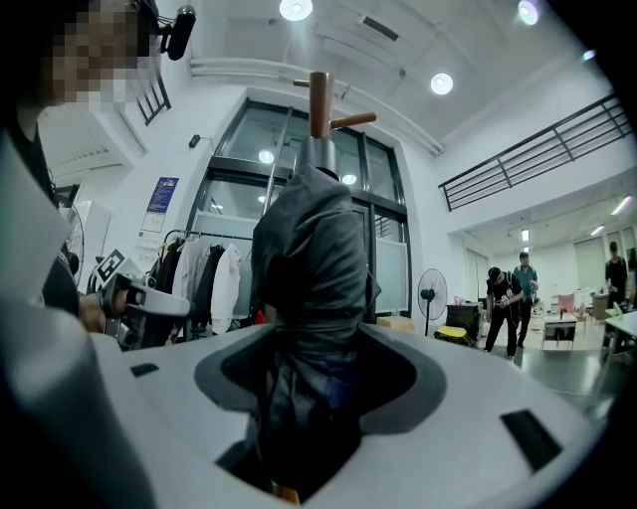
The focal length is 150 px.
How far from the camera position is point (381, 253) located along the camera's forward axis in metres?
2.352

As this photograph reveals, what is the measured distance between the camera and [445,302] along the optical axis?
1.851 meters

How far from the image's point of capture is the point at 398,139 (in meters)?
2.780

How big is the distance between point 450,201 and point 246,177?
4.175 meters

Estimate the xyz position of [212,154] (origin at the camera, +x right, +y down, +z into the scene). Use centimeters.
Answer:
(-145.0, -133.4, 158.0)

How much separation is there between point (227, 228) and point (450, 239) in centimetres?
420.9

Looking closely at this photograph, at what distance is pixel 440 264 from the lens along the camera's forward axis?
2430 mm

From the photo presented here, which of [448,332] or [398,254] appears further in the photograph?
[398,254]

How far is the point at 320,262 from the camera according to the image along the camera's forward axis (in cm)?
9.4

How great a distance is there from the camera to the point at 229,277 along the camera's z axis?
1126 millimetres

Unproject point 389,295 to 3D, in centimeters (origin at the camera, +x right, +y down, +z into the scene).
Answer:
(116.1, 71.7, 228.2)

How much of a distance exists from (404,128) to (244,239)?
4.076m

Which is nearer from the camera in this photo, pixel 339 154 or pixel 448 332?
pixel 448 332

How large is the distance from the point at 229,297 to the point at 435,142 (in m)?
5.140

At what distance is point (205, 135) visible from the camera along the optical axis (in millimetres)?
1370

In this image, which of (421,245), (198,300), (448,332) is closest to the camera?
(198,300)

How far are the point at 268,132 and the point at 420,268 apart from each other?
11.498ft

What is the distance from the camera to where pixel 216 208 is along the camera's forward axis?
1643 millimetres

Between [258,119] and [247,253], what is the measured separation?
2.489 meters

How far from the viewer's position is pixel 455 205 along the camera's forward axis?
264.8 centimetres

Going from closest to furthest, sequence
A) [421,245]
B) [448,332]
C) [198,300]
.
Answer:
[198,300]
[448,332]
[421,245]

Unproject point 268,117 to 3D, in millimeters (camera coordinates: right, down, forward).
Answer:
(-944, -2511, 2165)

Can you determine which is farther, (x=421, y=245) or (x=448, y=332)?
(x=421, y=245)
